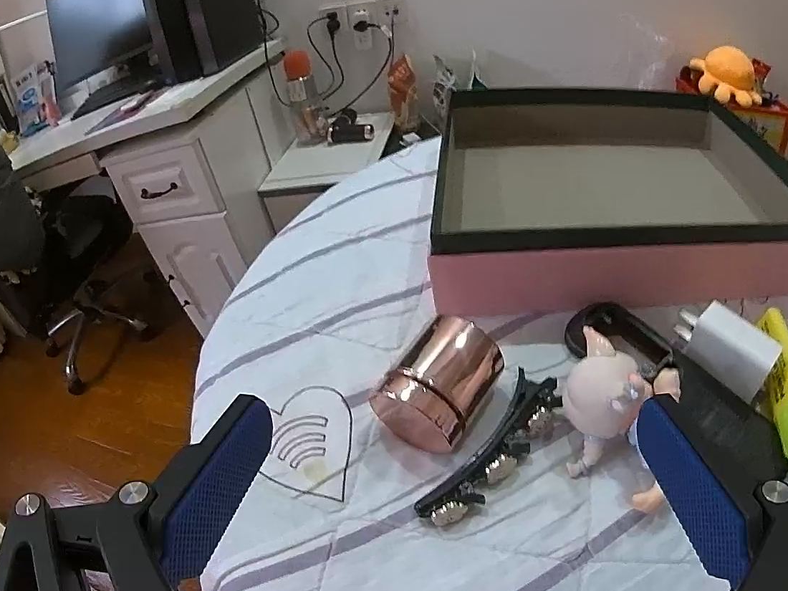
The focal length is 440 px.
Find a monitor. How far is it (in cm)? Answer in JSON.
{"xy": [112, 20], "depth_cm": 85.6}
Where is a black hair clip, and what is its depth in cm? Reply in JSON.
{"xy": [526, 417], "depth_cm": 19.4}
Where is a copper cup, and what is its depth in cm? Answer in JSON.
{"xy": [427, 398], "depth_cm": 18.0}
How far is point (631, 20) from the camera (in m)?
0.995
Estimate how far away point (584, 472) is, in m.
0.181
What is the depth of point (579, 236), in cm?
22.2
